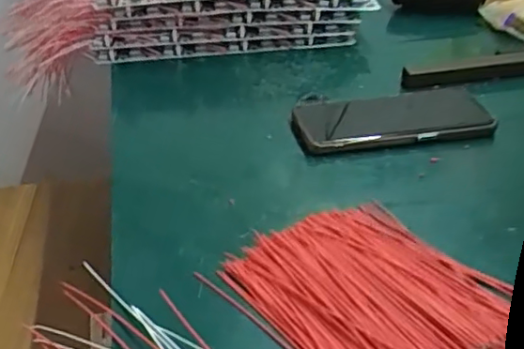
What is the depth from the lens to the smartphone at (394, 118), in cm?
52.7
